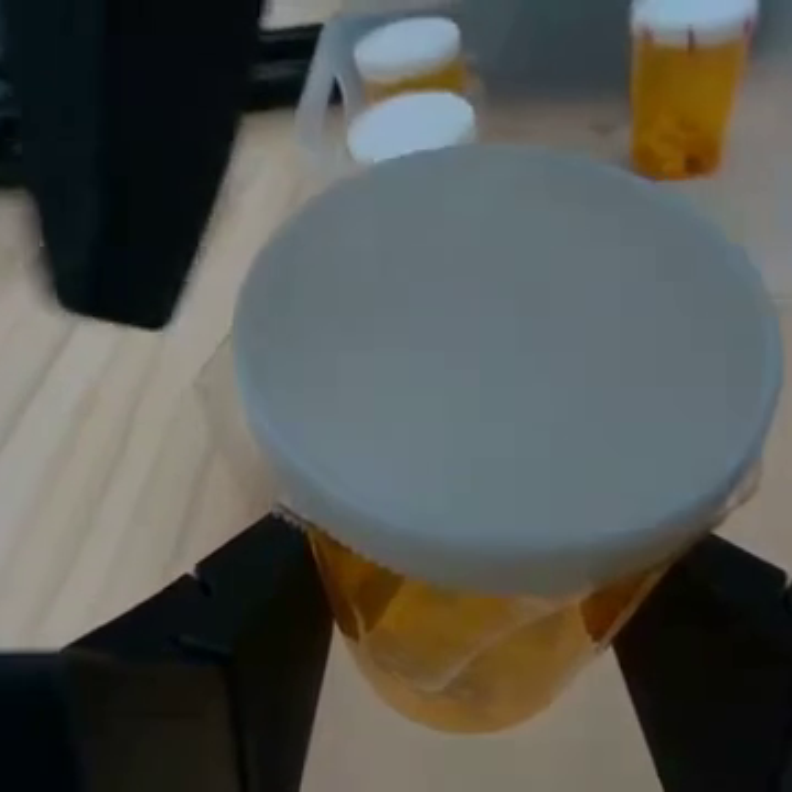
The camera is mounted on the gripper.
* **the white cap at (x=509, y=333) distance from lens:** 6.3 centimetres.
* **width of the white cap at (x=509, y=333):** 4.7 centimetres.
